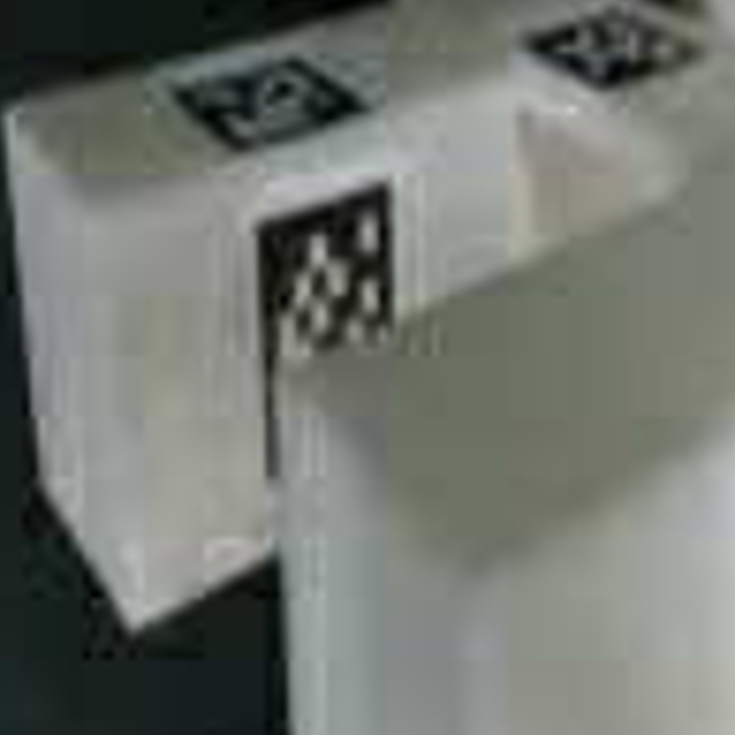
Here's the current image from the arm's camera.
| nearest pick (the surface at [344, 723], the surface at [170, 428]) | the surface at [344, 723] |
| lens-to-surface at [337, 693] distance | 11 centimetres |
| the surface at [503, 375] camera range | 11 centimetres |
| the surface at [200, 117] ↔ the surface at [3, 708] distance | 10 centimetres |
| the surface at [200, 117] depth value | 17 centimetres |
| depth order the surface at [3, 708] vs the surface at [375, 549] - farther | the surface at [3, 708] |
| the surface at [344, 723] / the surface at [503, 375] distance | 2 centimetres |
| dist the surface at [337, 693] to the surface at [170, 428] | 5 centimetres |
